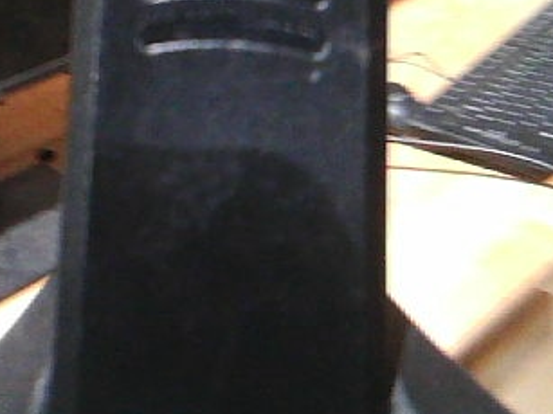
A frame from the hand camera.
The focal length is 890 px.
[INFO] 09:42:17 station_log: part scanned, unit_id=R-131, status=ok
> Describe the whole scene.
A large, dark, smooth object with a few raised ridges near its top fills the middle of the view. Behind it is a light wooden-looking surface with a black keyboard and thin wires at the upper right. The picture is blurry, and there are dark and grey shapes along the left side.
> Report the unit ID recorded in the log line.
R-131
> Give an estimate of the distance between the spot at pixel x=222, y=225 and the spot at pixel x=388, y=339. I need it in millimetres. A rough figure will do. Just the number.
23
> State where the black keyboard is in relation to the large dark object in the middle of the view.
The keyboard is to the right of the large dark object, towards the top of the view.
> Measure how far the spot seen at x=222, y=211 and the spot at pixel x=60, y=56 are from each other. I need it in millimetres. A rough figure will do. Just the number.
678
> Give me the depth of the spot seen at x=222, y=211. I need it in millimetres. A rough figure will do. Just the number.
84
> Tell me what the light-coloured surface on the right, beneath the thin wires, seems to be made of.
Wood, or a wood-look material
> At what distance from the camera does the spot at pixel x=195, y=184 appear? I need it in millimetres. A rough figure will do. Just the number.
83
